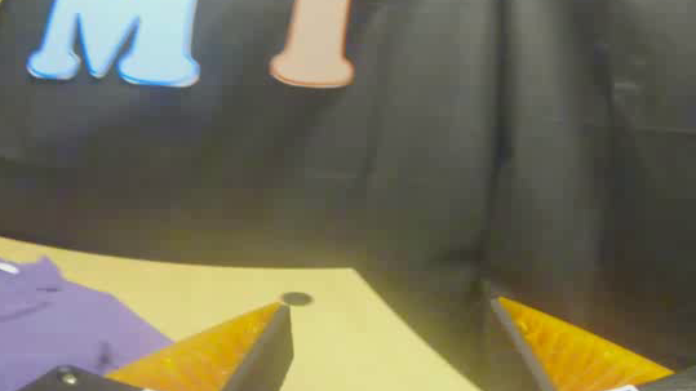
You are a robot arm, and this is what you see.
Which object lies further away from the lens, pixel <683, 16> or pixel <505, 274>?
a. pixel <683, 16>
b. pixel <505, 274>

b

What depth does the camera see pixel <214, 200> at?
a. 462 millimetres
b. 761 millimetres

b

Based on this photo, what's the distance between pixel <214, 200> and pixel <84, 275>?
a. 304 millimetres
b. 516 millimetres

a

